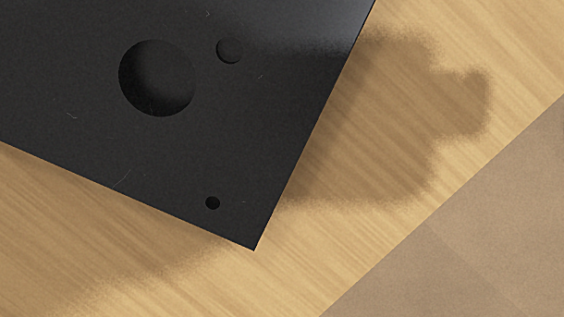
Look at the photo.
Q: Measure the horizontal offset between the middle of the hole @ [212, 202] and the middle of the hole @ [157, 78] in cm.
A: 4.7 cm
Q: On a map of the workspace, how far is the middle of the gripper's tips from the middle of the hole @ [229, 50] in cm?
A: 5.7 cm
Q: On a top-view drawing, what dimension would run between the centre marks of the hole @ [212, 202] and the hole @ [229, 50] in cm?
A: 5.4 cm
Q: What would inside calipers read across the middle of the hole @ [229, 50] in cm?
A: 0.9 cm
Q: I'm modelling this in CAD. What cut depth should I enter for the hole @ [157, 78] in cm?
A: 1.1 cm
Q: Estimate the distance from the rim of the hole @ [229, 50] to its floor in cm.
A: 0.3 cm
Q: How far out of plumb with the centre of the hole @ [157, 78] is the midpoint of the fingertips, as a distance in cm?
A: 7.4 cm
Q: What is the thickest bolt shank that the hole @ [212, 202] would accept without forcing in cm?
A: 0.5 cm
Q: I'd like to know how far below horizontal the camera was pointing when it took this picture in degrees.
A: 69 degrees
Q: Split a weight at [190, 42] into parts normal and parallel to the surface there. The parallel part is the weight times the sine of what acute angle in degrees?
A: 0 degrees
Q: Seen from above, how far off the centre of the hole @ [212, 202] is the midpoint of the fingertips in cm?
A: 5.7 cm
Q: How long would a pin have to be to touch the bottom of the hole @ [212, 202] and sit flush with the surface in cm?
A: 0.5 cm
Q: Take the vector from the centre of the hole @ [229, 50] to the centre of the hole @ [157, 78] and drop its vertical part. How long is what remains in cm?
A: 2.6 cm
